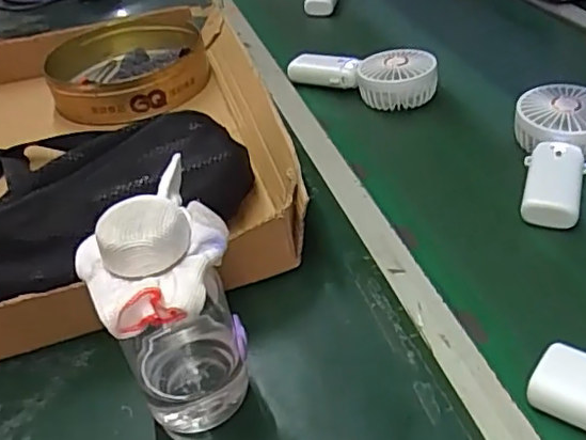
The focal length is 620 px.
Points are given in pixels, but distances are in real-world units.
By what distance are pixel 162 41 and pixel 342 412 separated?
0.59 m

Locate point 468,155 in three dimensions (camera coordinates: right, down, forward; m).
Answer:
(0.178, -0.065, 0.618)

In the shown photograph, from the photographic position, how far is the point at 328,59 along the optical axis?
74.6 centimetres

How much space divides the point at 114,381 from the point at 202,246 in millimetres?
156

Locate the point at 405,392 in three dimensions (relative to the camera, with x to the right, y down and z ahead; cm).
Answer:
(6.9, 10.7, 37.9)

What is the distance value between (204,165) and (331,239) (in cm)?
12.4

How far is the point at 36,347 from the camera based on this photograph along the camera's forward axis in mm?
440

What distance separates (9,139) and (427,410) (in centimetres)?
57.2

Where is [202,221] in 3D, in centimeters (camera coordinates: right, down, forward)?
(-4.8, 0.1, 33.0)

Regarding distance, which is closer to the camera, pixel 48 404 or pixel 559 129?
pixel 48 404

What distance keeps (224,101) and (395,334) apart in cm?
39.5

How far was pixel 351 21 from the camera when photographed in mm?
935

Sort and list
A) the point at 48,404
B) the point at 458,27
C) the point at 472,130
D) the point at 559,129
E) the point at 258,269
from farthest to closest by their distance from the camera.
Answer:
the point at 458,27
the point at 472,130
the point at 559,129
the point at 258,269
the point at 48,404

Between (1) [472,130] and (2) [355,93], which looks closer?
(1) [472,130]

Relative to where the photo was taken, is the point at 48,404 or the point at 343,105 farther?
the point at 343,105

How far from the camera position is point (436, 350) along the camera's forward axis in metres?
0.41

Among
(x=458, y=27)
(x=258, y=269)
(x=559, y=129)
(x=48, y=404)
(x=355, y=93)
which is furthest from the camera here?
(x=458, y=27)

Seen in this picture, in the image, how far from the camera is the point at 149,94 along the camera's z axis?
0.68 metres

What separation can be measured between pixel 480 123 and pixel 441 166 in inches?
2.66

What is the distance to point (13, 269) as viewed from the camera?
46.0 cm

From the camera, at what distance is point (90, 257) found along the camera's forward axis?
1.038 feet

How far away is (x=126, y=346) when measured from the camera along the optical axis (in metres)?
0.37

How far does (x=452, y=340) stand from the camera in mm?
416
